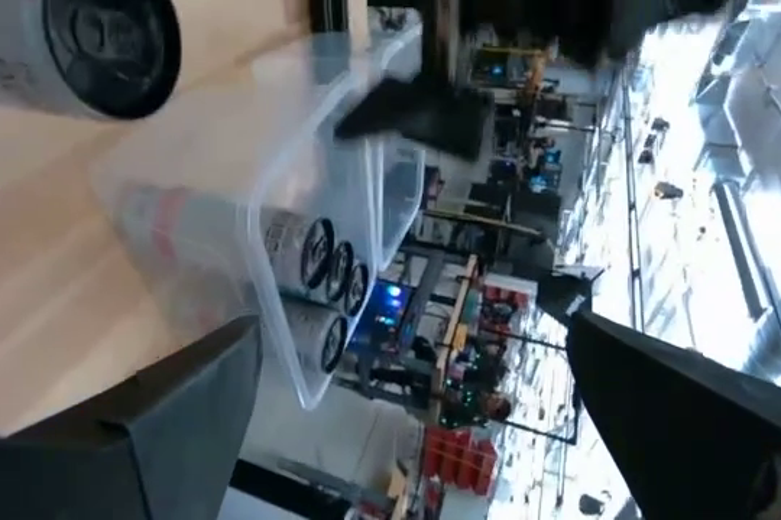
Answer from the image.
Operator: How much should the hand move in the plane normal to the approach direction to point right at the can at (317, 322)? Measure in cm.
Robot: Go 4.7cm to the left and 13.4cm down.
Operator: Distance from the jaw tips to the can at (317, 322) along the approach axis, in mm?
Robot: Roughly 254mm.
